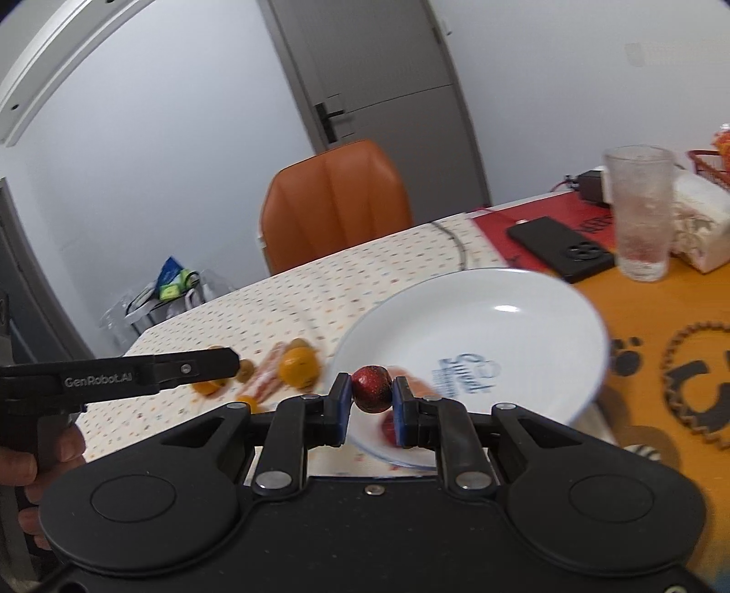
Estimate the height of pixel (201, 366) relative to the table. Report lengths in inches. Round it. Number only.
5
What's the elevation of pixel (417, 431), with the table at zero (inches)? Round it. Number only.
5
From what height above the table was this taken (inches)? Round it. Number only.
8
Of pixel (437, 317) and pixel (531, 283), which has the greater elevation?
pixel (531, 283)
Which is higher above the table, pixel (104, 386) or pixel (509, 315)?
pixel (104, 386)
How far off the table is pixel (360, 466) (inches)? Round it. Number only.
0
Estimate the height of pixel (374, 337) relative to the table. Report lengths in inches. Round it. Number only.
1
